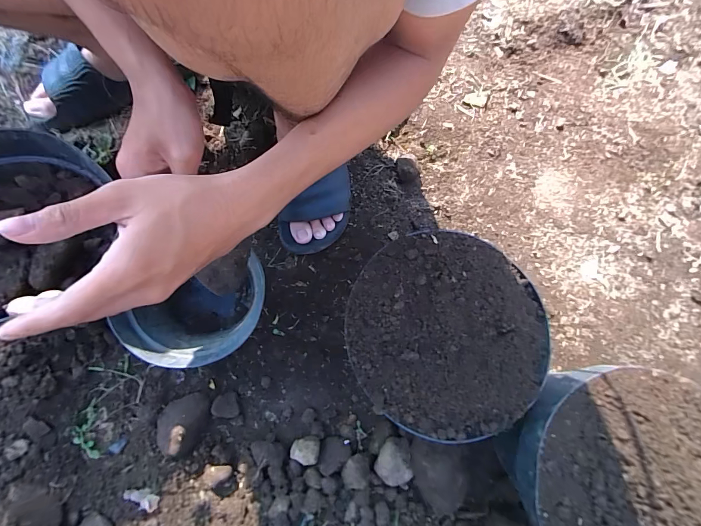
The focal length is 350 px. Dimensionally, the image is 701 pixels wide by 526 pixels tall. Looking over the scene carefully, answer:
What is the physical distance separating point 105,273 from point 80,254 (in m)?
0.306

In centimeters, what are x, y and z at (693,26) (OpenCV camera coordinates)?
(63.7, -43.9, 64.1)

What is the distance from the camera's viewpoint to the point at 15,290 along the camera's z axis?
387mm

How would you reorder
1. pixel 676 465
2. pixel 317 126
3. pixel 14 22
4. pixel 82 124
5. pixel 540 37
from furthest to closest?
pixel 540 37, pixel 82 124, pixel 14 22, pixel 676 465, pixel 317 126

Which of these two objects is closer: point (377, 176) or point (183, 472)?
point (183, 472)

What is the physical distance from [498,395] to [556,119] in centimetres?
52.3

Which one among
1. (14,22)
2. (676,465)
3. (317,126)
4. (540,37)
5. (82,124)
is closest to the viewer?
(317,126)

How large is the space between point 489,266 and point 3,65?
84.9cm

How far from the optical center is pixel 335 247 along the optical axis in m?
0.561

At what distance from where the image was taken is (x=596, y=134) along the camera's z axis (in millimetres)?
606

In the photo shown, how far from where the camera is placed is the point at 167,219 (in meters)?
0.216

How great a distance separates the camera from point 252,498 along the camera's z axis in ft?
1.522

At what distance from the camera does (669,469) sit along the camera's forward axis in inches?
12.04

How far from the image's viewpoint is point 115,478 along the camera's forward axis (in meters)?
0.456

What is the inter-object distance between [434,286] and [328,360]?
0.235 meters

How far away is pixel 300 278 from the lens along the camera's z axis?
1.805ft

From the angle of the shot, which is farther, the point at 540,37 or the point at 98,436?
the point at 540,37

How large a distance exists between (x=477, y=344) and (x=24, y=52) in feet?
2.843

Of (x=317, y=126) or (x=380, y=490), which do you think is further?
(x=380, y=490)

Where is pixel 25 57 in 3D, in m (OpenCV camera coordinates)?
(-0.566, -0.358, 0.602)

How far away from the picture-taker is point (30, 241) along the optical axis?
19.9 centimetres

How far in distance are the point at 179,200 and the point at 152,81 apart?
5.76 inches

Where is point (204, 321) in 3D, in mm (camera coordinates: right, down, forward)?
(-221, 89, 521)
